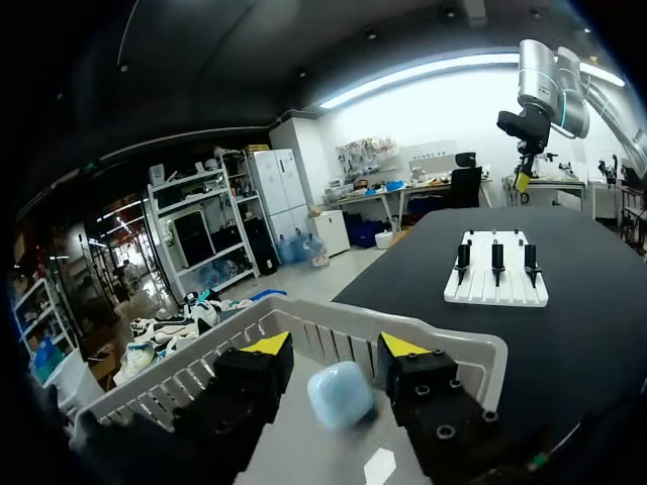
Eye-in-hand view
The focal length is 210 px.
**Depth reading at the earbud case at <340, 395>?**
126 mm.

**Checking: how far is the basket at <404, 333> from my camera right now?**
135 mm.

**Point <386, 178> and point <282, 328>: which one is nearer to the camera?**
Point <282, 328>.

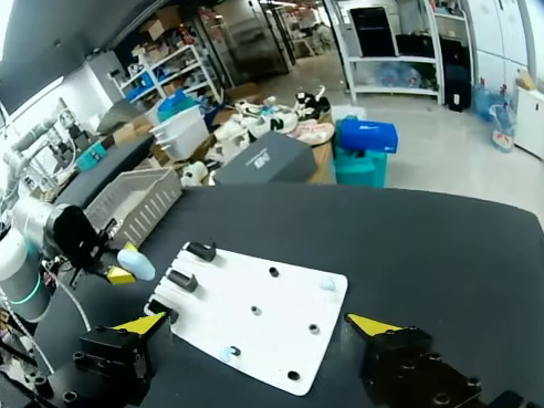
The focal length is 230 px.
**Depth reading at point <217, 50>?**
2850 mm.

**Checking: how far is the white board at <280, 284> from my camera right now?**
298 mm.

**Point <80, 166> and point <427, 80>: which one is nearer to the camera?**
Point <80, 166>.

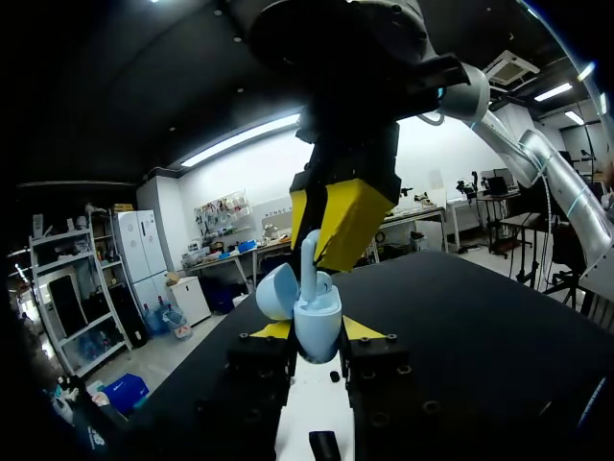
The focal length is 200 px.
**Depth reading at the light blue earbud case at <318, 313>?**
85 mm.

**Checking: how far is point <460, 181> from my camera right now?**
2351 mm.

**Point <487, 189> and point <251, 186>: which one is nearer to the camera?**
Point <487, 189>.

